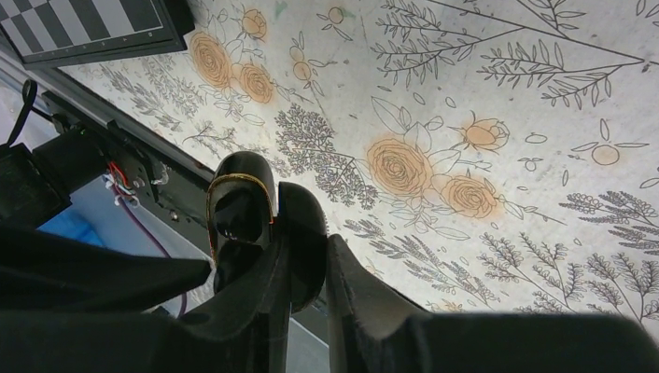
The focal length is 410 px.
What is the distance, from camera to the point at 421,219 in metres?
0.245

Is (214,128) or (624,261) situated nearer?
(624,261)

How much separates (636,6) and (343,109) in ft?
0.436

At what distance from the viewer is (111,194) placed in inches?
23.08

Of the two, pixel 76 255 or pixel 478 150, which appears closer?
pixel 76 255

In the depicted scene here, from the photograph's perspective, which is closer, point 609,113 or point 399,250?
point 609,113

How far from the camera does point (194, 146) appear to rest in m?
0.354

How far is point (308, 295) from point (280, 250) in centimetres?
2.8

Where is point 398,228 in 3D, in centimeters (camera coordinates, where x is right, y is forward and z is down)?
(4.4, 26.1, 2.7)

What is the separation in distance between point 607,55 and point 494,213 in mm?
90

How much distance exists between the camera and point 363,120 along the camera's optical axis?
226 millimetres

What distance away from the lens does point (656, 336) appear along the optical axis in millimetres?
199

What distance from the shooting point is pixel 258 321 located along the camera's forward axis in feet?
0.224

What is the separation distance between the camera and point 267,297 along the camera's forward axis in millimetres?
84

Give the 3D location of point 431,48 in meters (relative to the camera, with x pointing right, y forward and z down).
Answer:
(0.045, 0.180, -0.061)

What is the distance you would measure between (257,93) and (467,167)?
140mm

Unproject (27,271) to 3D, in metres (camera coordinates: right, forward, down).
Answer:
(-0.103, 0.131, 0.029)

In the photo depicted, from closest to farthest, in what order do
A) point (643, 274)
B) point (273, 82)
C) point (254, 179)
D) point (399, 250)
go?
point (254, 179), point (643, 274), point (273, 82), point (399, 250)

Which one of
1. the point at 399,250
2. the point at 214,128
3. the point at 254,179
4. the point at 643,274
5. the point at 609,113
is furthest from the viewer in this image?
the point at 214,128

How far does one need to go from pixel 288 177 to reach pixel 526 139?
0.167 meters

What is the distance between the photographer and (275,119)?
26.9cm

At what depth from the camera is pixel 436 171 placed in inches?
8.55
